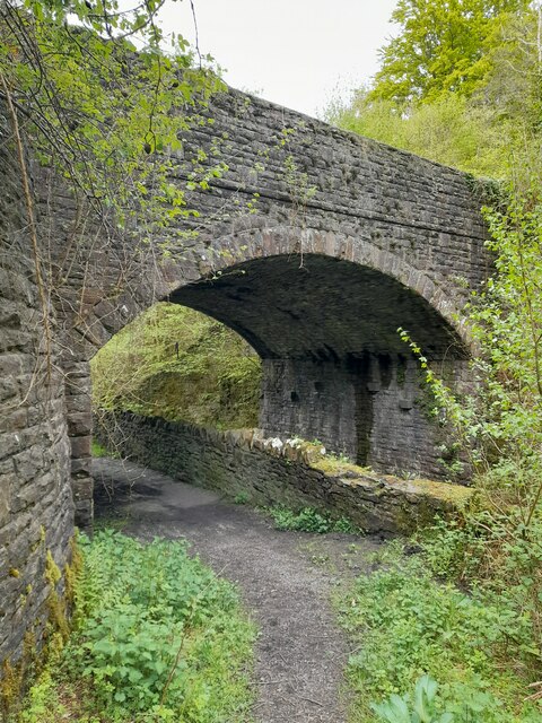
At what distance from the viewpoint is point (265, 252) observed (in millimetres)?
5871

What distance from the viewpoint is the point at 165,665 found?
2.56m

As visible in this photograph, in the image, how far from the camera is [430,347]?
8.59m

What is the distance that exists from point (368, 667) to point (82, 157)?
375 cm

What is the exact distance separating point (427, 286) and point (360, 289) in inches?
41.8

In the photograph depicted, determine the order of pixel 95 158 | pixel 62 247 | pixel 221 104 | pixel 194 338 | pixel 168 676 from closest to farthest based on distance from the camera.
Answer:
pixel 168 676
pixel 95 158
pixel 62 247
pixel 221 104
pixel 194 338

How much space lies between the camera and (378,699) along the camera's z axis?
2.76m

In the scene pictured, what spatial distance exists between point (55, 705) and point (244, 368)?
10.3m

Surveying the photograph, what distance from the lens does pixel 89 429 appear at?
472 cm

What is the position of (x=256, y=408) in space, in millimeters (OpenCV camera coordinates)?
(-365, 1213, 11844)

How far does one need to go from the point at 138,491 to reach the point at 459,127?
11821mm

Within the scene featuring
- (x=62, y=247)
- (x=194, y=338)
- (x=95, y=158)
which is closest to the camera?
(x=95, y=158)

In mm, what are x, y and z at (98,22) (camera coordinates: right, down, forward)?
(-908, -1789, 2412)

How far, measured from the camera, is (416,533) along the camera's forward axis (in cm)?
503

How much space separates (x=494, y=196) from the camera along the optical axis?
8.05m

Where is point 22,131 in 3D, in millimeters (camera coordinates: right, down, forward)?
(-1538, -1420, 2826)

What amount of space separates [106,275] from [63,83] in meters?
2.19

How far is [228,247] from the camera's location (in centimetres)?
557

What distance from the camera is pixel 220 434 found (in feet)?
30.3

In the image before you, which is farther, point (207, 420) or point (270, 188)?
point (207, 420)

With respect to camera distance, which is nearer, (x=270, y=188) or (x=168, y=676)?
(x=168, y=676)

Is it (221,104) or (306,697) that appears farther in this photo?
(221,104)

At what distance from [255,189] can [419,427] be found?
546cm
